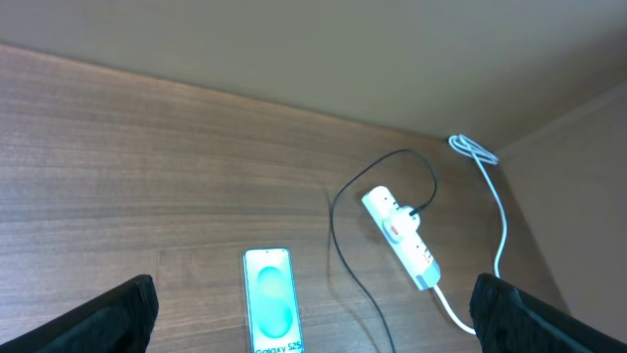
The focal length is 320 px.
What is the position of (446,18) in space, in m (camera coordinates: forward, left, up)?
(0.516, -0.215, 0.255)

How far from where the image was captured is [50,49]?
452 mm

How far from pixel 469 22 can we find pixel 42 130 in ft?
2.125

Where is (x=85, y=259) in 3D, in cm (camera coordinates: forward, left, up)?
(36.5, 26.0, -9.4)

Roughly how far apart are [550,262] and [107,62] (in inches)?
43.01

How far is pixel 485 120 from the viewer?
829 mm

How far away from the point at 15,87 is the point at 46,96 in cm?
3.2

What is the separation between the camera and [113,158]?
432mm

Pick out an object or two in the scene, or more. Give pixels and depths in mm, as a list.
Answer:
- phone (270,315): 431 mm
- socket (400,237): 570 mm

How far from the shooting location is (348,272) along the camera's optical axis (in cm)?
53.2

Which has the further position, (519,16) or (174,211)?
(519,16)

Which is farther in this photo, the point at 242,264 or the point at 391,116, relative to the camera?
the point at 391,116

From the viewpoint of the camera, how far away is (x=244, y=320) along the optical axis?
41.8cm

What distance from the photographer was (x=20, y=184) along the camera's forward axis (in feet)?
1.205

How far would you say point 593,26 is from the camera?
23.01 inches

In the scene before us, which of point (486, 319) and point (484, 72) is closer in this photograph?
point (486, 319)

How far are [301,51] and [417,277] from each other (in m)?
0.450

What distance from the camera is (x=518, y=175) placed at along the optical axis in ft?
3.058
